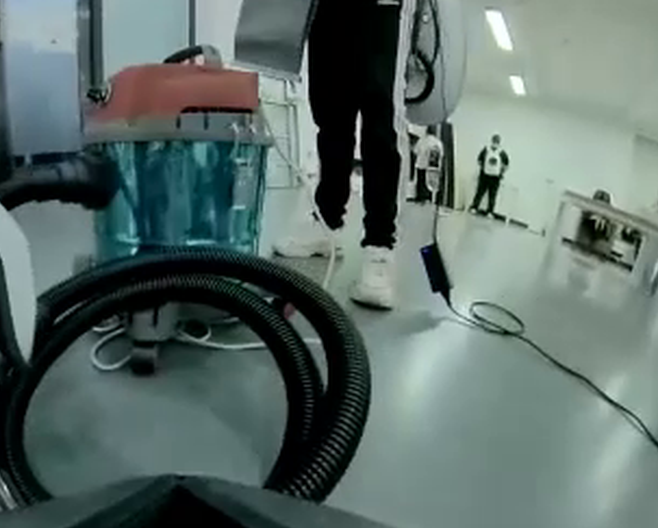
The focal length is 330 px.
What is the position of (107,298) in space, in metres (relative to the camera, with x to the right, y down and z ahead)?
(-0.269, 0.037, 0.342)

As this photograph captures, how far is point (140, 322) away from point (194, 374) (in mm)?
119

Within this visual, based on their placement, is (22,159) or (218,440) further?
(22,159)

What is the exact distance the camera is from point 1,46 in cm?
134.0

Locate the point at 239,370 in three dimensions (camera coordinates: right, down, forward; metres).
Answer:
(-0.129, 0.163, 0.479)

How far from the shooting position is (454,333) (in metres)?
0.784

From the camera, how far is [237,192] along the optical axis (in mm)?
472

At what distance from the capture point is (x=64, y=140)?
193.6cm

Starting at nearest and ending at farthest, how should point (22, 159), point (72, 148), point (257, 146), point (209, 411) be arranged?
point (209, 411)
point (257, 146)
point (22, 159)
point (72, 148)

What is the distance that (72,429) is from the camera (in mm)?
275

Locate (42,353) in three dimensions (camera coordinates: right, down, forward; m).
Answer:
(-0.318, 0.097, 0.265)

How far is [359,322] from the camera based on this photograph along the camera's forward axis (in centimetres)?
72.8

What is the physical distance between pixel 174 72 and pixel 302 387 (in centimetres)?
45.6

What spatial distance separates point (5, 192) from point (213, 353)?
40.9 centimetres

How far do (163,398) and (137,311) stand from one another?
127 mm

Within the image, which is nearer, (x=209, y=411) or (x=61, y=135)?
(x=209, y=411)

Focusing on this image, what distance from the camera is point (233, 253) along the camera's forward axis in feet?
1.350

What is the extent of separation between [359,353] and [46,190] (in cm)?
45.1

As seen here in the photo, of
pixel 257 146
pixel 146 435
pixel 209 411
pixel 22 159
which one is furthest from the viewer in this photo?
pixel 22 159

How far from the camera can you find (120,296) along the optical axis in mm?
350

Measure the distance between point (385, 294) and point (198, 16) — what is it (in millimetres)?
3124

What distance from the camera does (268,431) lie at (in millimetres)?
379

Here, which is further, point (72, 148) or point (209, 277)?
point (72, 148)
